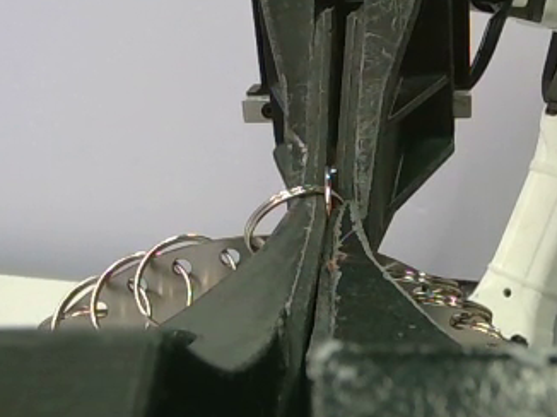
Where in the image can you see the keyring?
[270, 214]

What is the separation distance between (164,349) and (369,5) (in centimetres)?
15.2

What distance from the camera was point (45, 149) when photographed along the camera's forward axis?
88.8 centimetres

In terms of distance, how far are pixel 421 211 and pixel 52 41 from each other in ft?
1.620

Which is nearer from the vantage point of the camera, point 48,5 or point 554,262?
point 554,262

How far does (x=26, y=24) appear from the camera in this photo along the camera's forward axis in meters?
0.819

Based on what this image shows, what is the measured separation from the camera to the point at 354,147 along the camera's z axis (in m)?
0.166

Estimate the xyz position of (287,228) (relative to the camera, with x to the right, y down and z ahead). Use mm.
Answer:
(2, 3, 123)

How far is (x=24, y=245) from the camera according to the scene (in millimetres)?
957

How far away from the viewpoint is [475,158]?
0.784m

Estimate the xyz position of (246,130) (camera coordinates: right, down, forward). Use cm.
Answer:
(-3.7, -9.5, 81.8)

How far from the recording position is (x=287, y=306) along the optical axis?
0.288 ft

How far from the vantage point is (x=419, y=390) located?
3.2 centimetres

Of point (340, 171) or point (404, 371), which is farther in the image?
point (340, 171)

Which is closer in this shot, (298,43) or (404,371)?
(404,371)

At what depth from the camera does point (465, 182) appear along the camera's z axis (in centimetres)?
80.0

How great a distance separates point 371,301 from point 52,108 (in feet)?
2.744

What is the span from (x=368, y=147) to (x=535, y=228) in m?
0.372
